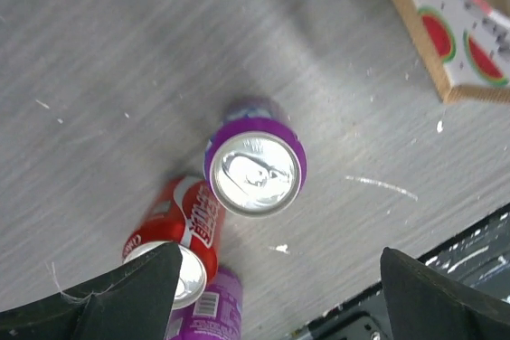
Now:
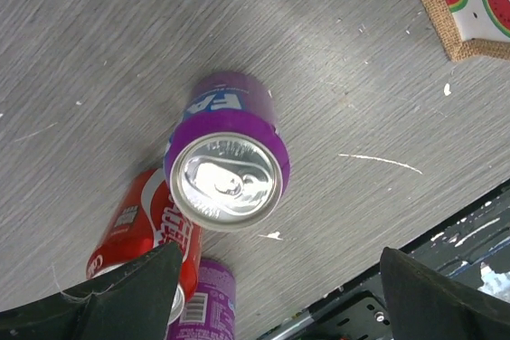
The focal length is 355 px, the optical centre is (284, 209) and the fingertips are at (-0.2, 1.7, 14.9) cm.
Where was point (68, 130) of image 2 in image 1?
[114, 138]
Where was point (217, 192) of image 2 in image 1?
[247, 183]
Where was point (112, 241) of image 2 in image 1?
[150, 225]
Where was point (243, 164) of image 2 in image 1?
[270, 160]
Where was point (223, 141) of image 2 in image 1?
[256, 139]
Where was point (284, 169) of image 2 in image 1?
[303, 169]
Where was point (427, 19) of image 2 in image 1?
[423, 67]
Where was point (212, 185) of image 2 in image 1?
[243, 176]
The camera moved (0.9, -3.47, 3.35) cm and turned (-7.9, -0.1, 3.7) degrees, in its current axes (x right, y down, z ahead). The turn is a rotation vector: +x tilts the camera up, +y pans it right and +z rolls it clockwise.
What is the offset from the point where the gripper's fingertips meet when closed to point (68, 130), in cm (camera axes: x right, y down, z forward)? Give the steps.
Same point in image 1: (114, 138)
Lens distortion: small
Corrected for the turn = (114, 138) rotated by (7.9, 0.1, -3.7) degrees = (103, 97)
Parallax in x = 103 - 68 = 35 px
Pixels from centre = 103 - 284 = -181 px
Depth = (focal length × move right - pixels from centre × move ahead) / parallax = (355 × 0.9 - (-181) × 3.35) / 35 = (319.5 - (-606.35)) / 35 = 925.85 / 35 = 26.5 cm
Right of the camera ≈ -16.4 cm
Down from the camera ≈ -6.0 cm
From the fingertips = (right, down, depth) - fingertips = (-16.4, -6.0, 26.5) - (-0.2, 1.7, 14.9) = (-16.2, -7.7, 11.6) cm
If I closed now, would that point be between the fingertips? no
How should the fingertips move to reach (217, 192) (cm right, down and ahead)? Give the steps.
Same point in image 1: (247, 183)
Lens distortion: small
Corrected for the turn = (247, 183) rotated by (7.9, 0.1, -3.7) degrees = (244, 136)
Parallax in y = 136 - 192 = -56 px
Pixels from centre = 136 - 209 = -73 px
Depth = (focal length × move down - pixels from centre × move ahead) / parallax = (355 × (-3.47) - (-73) × 3.35) / (-56) = (-1231.85 - (-244.55)) / (-56) = -987.3 / (-56) = 17.6 cm
Right of the camera = (x - centre x) × depth / focal length = (217 - 284) × 17.6 / 355 = -3.3 cm
Down from the camera = (y - centre y) × depth / focal length = (192 - 209) × 17.6 / 355 = -0.8 cm
From the fingertips = (right, down, depth) - fingertips = (-3.3, -0.8, 17.6) - (-0.2, 1.7, 14.9) = (-3.1, -2.5, 2.7) cm
If I closed now, would that point be between the fingertips? no
